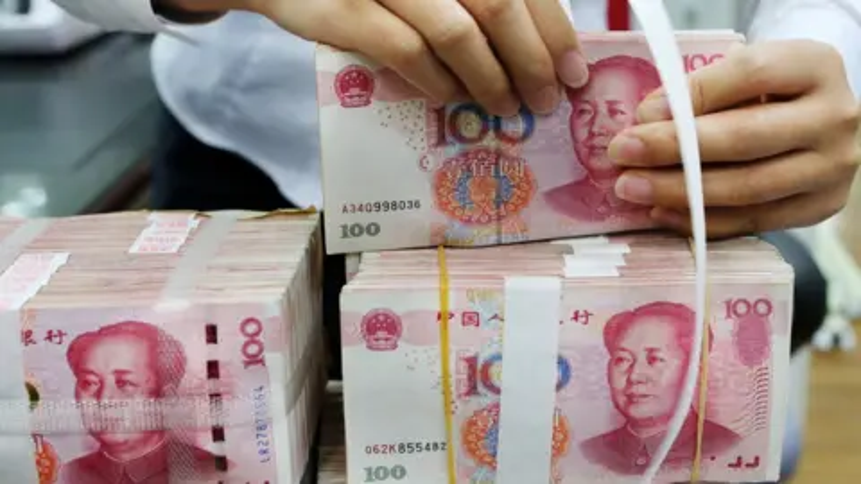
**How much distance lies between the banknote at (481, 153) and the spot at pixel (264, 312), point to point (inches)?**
Roughly 4.1 inches.

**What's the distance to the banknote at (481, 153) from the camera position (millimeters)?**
630 millimeters or so.

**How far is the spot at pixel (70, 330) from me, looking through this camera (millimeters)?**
Roughly 583 millimeters from the viewpoint.

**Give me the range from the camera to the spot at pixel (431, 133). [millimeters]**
The depth is 625 millimeters.

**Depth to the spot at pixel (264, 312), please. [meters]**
0.583 meters, roughly.

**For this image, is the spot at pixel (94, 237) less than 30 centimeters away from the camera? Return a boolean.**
False

